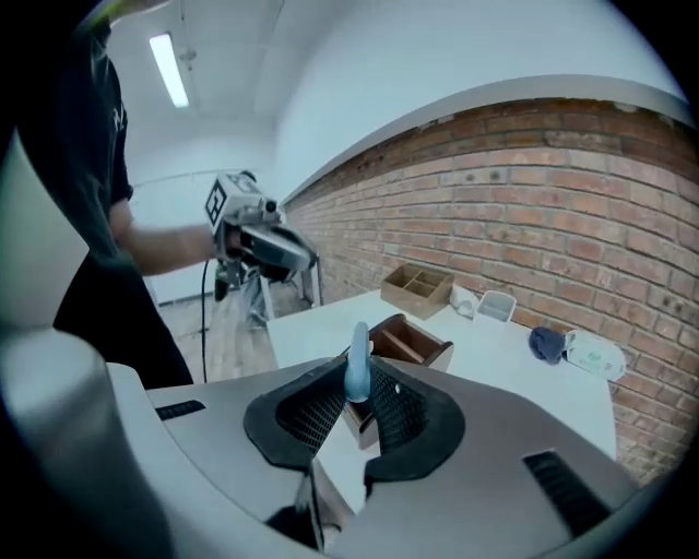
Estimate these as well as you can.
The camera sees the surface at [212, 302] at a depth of 6.3 ft.
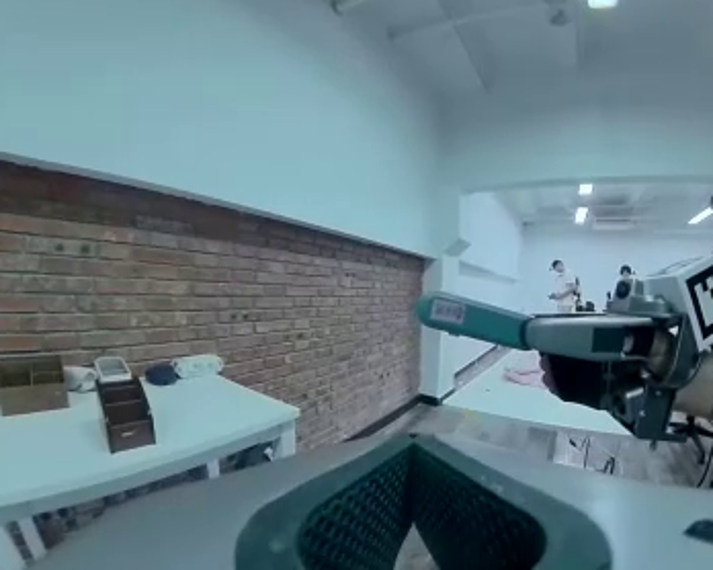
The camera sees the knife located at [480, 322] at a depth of 0.7 ft.
